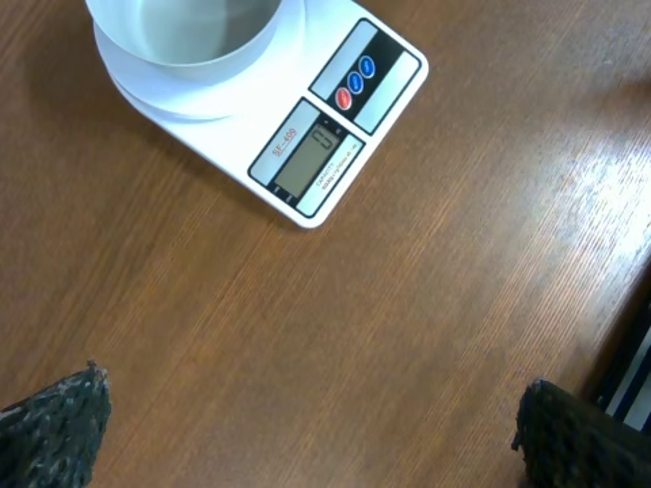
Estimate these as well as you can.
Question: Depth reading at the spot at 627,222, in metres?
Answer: approximately 0.324 meters

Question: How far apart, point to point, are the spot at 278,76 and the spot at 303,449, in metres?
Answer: approximately 0.257 meters

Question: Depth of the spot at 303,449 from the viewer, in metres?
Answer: approximately 0.304 meters

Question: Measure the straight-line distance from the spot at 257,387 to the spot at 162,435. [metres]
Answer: approximately 0.074 meters

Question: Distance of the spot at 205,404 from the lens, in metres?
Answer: approximately 0.306 meters

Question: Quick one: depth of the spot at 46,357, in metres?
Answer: approximately 0.308 meters

